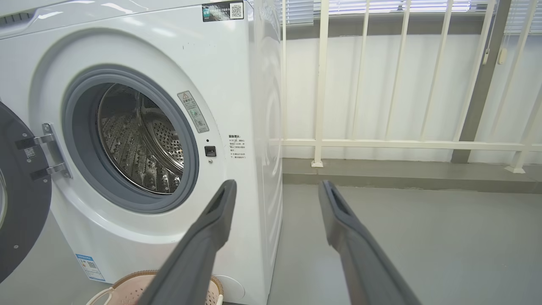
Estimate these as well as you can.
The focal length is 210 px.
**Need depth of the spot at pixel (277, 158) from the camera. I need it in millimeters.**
736

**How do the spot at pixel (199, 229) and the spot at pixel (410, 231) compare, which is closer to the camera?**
spot at pixel (199, 229)

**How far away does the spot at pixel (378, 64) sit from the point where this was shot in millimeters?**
1204

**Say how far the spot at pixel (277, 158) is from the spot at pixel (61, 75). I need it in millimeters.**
587

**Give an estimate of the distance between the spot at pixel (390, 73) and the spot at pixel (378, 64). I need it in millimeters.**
87

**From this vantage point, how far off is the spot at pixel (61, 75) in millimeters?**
421

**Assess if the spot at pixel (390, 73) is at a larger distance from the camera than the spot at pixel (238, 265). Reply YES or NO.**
YES

